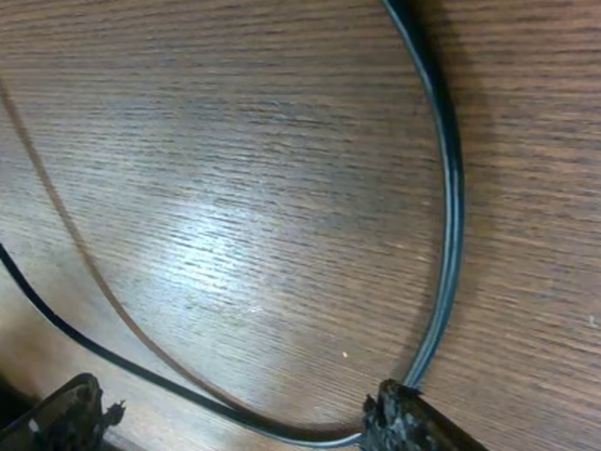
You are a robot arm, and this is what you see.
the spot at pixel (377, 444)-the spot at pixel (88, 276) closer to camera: the spot at pixel (377, 444)
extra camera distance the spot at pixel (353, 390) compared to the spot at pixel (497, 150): 5.2 centimetres
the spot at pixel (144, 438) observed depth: 24.9 centimetres
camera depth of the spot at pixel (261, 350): 16.9 centimetres
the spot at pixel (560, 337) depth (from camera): 11.7 centimetres
